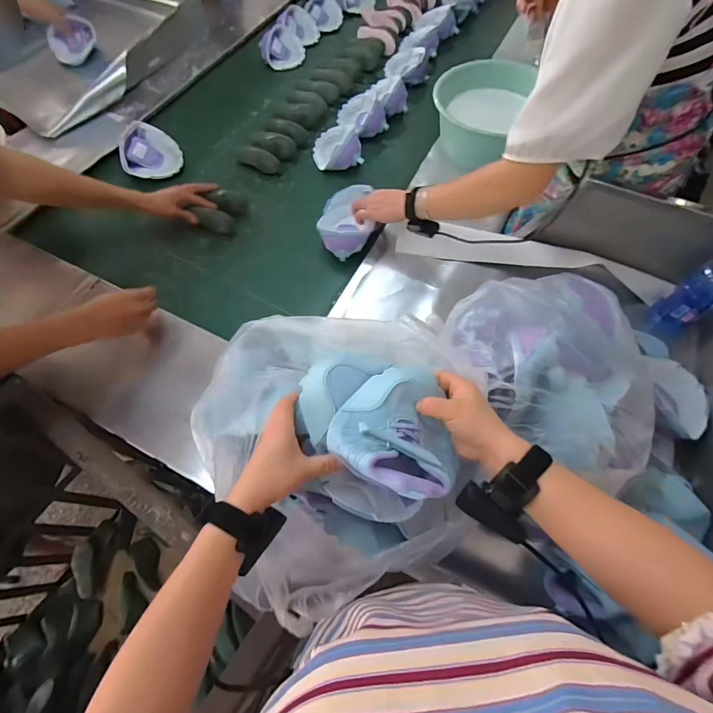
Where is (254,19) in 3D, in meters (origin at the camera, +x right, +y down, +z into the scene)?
(-0.413, -1.367, 1.532)

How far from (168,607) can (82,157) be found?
1.190m

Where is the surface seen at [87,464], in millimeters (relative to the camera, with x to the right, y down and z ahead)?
(-416, 167, 584)

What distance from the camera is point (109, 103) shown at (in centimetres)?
106.9

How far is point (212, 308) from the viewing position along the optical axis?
0.803 m

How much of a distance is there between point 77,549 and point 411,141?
4.758 ft

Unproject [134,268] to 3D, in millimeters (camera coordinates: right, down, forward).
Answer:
(-612, -244, 1042)

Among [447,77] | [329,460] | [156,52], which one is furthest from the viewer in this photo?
[156,52]

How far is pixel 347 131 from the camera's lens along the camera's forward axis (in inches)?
39.12

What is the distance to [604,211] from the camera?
0.691 meters

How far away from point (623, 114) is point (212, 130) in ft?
3.288

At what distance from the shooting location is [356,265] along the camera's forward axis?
87.0 centimetres

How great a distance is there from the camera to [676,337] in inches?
28.87

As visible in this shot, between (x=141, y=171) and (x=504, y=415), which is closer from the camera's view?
(x=504, y=415)

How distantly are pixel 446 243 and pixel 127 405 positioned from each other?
0.761 metres

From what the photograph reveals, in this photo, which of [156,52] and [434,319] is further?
[156,52]

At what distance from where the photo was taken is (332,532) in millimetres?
450

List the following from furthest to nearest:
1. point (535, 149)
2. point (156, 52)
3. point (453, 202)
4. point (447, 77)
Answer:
point (156, 52) > point (447, 77) > point (453, 202) > point (535, 149)

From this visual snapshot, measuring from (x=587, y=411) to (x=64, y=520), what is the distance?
159.9cm

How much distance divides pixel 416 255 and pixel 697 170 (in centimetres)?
54.0

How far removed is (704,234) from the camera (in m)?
0.660

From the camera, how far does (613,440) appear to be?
1.424ft

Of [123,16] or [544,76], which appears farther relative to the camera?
[123,16]
